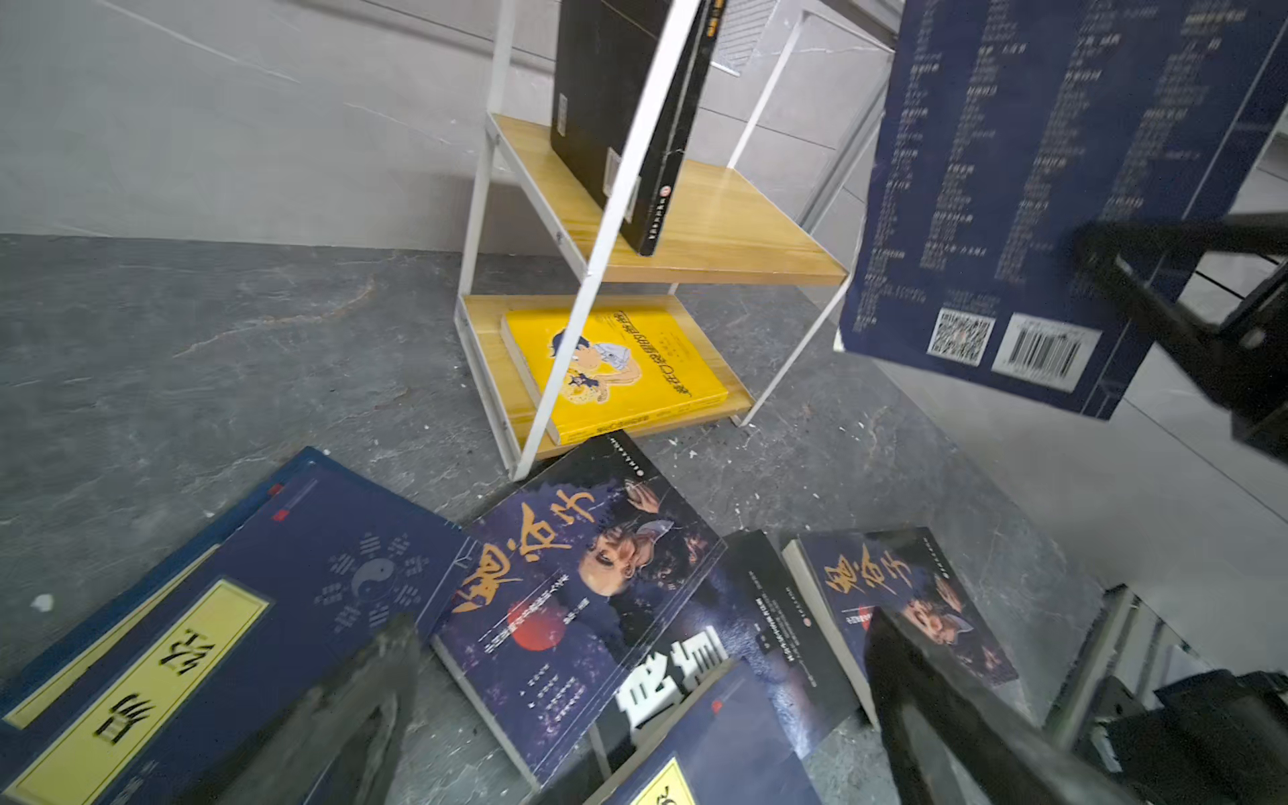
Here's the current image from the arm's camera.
Prompt: If the photo were cut vertically halfway between the navy book at (1066, 115) and the dark book at (601, 551), would the dark book at (601, 551) be on the left or right piece?
Response: left

Prompt: If a grasp were aimed at the exact centre of this view, on which side of the navy book at (1066, 115) would the gripper close, right or left?
Response: left

Prompt: Turn the image a quarter turn anticlockwise: which of the yellow book at (637, 378) or the dark book at (601, 551) is then nearer the left-hand edge?
Response: the yellow book

